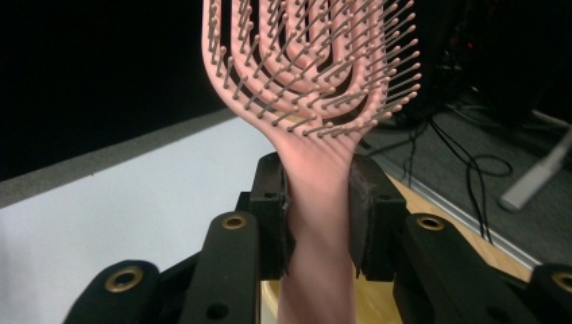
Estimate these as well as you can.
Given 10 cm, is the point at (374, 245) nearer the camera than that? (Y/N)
Y

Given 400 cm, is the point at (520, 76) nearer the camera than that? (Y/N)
Y

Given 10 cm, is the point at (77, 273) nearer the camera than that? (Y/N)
N

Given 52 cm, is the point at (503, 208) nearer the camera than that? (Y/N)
N

